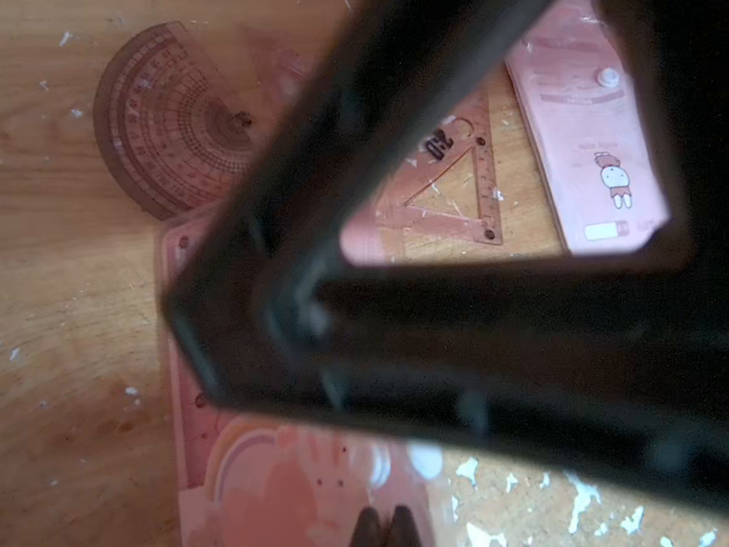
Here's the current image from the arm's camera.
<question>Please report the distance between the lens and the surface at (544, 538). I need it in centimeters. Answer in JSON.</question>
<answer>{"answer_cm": 16.7}</answer>
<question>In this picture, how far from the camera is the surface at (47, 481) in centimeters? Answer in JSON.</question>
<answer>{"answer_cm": 12.9}</answer>
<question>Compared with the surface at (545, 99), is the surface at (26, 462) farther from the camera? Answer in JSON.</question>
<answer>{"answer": false}</answer>
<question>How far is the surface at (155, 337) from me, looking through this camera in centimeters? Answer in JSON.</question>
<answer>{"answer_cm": 14.9}</answer>
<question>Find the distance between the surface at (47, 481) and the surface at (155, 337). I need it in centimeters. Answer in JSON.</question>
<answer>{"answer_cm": 4.7}</answer>
